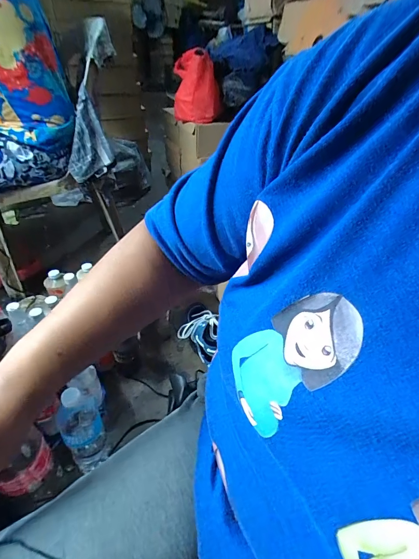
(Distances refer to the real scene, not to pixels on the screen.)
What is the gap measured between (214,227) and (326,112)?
0.116 metres

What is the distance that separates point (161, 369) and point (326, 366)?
79.6 cm

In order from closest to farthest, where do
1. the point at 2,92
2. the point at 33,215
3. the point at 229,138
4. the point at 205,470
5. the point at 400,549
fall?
the point at 400,549 → the point at 229,138 → the point at 205,470 → the point at 2,92 → the point at 33,215

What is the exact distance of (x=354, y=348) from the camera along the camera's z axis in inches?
5.78

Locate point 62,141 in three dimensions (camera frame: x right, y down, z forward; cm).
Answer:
(-39.6, -37.2, 84.7)

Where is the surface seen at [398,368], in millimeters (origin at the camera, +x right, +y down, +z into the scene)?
(81, 38, 135)

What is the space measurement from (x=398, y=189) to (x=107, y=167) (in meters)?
0.965

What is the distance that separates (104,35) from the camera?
2.846 ft

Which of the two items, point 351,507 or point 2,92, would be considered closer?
point 351,507

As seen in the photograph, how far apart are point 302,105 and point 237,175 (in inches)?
2.39

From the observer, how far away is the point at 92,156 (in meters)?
0.916

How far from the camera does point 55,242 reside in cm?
154.3

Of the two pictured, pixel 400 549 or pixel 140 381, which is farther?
pixel 140 381

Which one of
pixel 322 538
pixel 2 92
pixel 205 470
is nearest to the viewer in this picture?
pixel 322 538

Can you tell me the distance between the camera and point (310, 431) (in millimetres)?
151

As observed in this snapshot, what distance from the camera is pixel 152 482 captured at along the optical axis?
11.37 inches

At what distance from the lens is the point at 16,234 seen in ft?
4.798

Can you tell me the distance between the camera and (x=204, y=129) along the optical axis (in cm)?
99.1

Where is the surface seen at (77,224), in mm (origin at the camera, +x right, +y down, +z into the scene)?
(-678, -280, 1608)

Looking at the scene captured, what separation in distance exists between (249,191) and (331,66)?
0.081 meters

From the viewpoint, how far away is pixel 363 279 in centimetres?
14.9

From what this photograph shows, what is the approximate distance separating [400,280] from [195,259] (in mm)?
176

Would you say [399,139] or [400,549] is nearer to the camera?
[400,549]
